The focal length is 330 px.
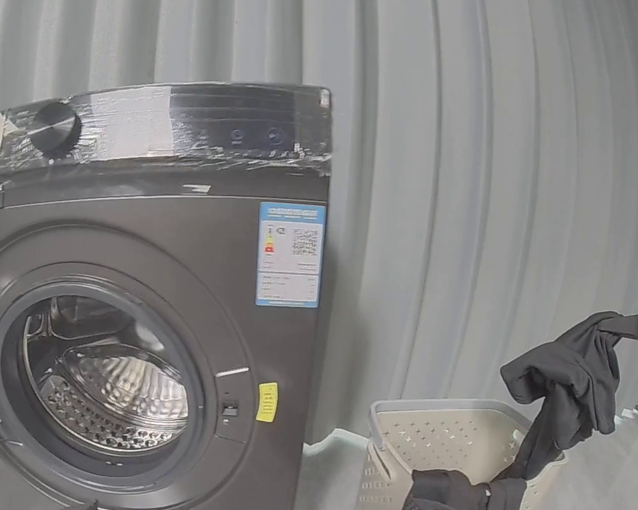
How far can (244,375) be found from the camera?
36.1cm

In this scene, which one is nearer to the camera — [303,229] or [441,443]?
[303,229]

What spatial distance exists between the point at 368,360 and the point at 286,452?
68.3cm

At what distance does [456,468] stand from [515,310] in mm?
602

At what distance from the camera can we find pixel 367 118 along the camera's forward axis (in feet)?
3.072

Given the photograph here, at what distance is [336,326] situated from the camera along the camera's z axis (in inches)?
36.61

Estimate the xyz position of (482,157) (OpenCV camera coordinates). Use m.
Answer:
(0.487, -0.301, 0.973)

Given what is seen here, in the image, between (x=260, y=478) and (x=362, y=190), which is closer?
(x=260, y=478)

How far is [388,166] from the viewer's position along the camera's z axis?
98.6 cm

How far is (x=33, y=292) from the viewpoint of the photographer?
30.3 cm

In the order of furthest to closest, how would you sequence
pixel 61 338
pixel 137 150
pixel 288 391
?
pixel 61 338
pixel 288 391
pixel 137 150

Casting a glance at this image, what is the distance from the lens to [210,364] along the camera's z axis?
0.359 metres

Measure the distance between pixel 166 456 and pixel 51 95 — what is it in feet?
3.195

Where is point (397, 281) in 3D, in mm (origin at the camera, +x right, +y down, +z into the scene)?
(233, 74, 989)

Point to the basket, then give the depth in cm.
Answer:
[436, 430], 69.2 cm

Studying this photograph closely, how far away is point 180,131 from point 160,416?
59.1 cm

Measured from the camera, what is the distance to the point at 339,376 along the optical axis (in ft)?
3.214

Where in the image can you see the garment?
(576, 374)

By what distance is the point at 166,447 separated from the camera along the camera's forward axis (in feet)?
1.339
